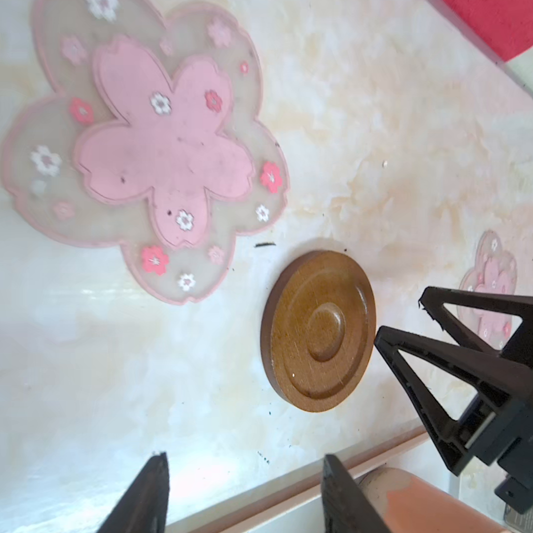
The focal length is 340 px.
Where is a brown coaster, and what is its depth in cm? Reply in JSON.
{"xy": [319, 308], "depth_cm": 24.6}
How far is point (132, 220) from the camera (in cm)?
17.2
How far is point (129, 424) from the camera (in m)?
0.18
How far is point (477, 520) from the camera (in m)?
0.23
